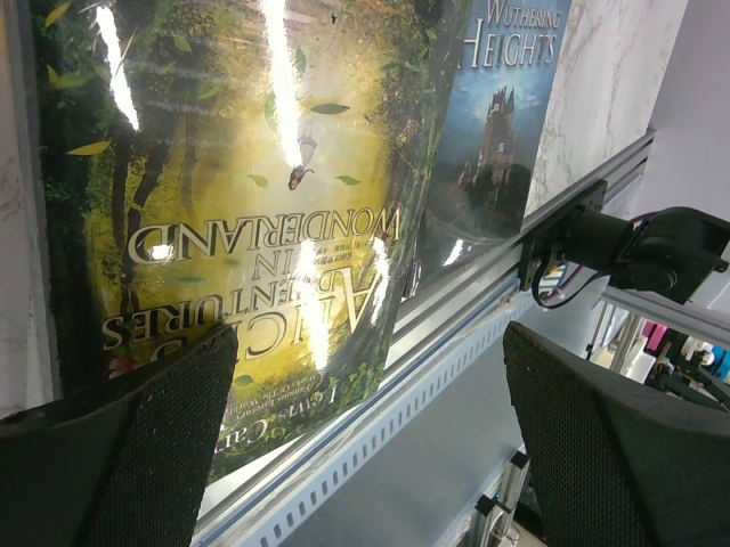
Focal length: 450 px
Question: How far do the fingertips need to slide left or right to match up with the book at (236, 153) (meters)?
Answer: Approximately 0.037 m to the left.

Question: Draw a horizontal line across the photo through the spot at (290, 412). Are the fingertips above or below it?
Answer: In the photo, the fingertips are above the spot at (290, 412).

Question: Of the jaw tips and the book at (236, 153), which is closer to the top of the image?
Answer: The book at (236, 153) is nearer the top of the image than the jaw tips.

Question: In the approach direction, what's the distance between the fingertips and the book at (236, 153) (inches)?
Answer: About 1.0 in, forward only.

